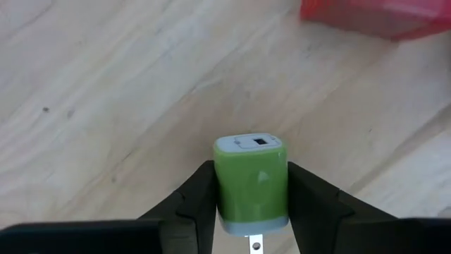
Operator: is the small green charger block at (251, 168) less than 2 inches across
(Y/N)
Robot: Y
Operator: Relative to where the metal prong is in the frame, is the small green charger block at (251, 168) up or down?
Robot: up
